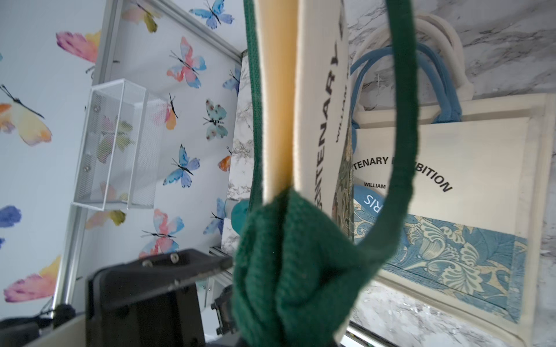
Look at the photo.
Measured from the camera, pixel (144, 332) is 4.7in away.
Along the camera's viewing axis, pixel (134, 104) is 19.4in out.
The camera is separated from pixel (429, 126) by 12.8in.
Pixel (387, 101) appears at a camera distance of 15.7in.
